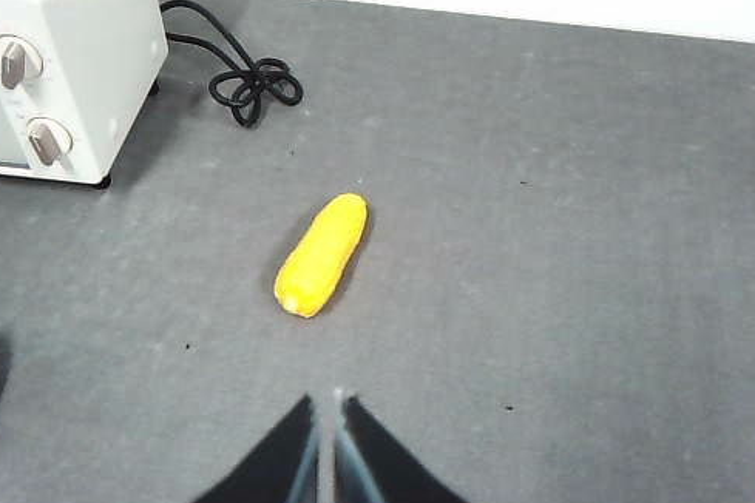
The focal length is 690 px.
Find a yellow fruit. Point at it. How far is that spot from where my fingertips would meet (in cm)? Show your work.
Where the fingertips would meet: at (334, 411), depth ≈ 13.4 cm
Yellow fruit: at (311, 272), depth ≈ 53.7 cm
Ahead = object depth − fingertip depth = 53.7 − 13.4 = 40.3 cm
Right of the fingertips ≈ -1.8 cm
Down from the fingertips ≈ -3.0 cm
Total distance = √(ahead² + right² + down²) = √(40.3² + (-1.8)² + (-3.0)²) = 40.5 cm
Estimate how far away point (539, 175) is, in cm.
66.3
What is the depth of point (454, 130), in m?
0.70
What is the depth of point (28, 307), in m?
0.56
